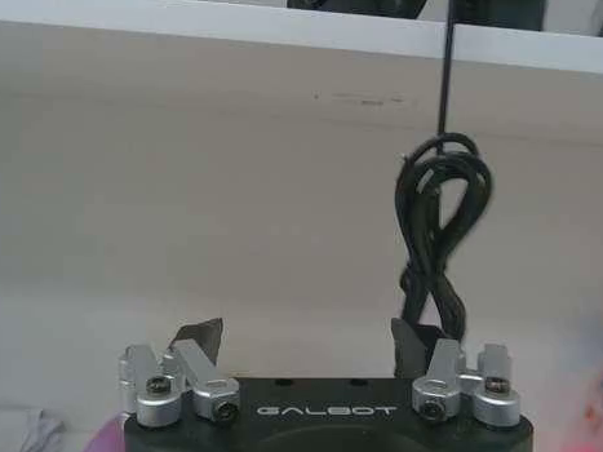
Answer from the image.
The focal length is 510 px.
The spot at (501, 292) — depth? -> 0.500 m
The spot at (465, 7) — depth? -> 0.284 m
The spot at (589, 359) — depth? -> 0.507 m
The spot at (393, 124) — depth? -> 0.463 m
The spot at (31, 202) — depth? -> 0.481 m
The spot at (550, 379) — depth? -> 0.507 m
